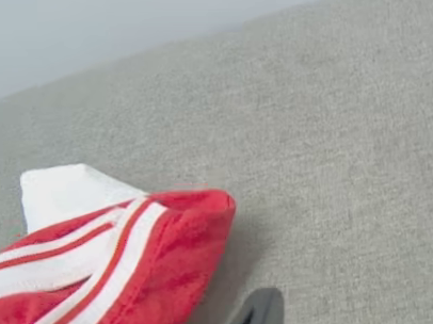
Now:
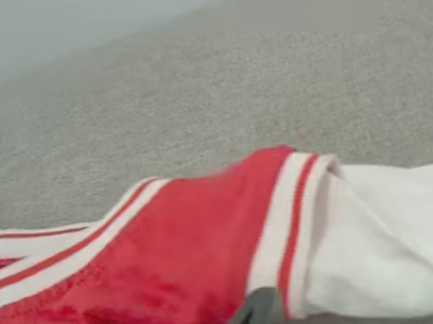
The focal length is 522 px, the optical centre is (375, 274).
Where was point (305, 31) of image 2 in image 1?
[421, 45]
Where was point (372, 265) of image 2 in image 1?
out of view
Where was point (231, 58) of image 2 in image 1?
[347, 66]
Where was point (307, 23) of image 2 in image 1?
[423, 37]
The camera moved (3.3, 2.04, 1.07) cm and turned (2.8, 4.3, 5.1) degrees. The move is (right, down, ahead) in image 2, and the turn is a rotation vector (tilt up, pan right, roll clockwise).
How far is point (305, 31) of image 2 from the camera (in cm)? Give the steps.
In image 1: (421, 45)
Lens distortion: small
Without the rotation = (421, 45) rotated by (-2.8, -4.3, -5.1) degrees = (362, 74)
Shift in x = 362 - 305 = 57 px
Pixels from centre = 362 - 375 = -13 px
Depth = (focal length · move right - pixels from centre · move ahead) / shift = (522 · 3.3 - (-13) · 1.07) / 57 = (1722.6 - (-13.91)) / 57 = 1736.51 / 57 = 30.5 cm
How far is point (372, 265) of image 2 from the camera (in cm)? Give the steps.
In image 1: out of view, so can't triangulate
Depth by eye ≈ 15.5 cm
